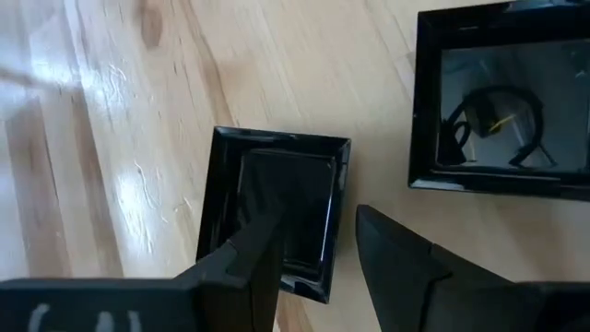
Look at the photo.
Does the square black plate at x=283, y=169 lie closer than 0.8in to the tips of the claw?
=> No
